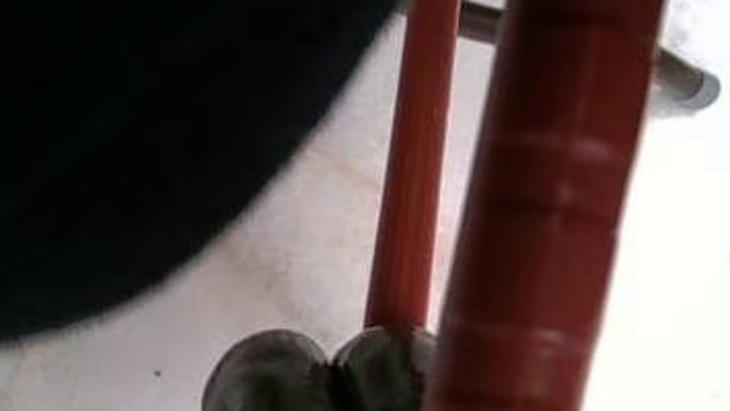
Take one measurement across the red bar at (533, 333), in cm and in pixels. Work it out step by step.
Actual size: about 1.1 cm
Opposite edges: (440, 314), (595, 347)
Apparent size = sqrt((595 - 440)^2 + (347 - 314)^2) = 158 px
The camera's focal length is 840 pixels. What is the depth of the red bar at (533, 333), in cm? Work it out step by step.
Distance from the camera = focal length * actual size / apparent size = 840 * 1.1 / 158 = 5.8 cm
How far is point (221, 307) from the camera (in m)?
0.596
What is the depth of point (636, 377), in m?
0.581
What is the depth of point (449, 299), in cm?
5.9
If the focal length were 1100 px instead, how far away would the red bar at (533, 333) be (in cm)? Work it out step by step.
Distance from the camera = focal length * actual size / apparent size = 1100 * 1.1 / 158 = 7.7 cm
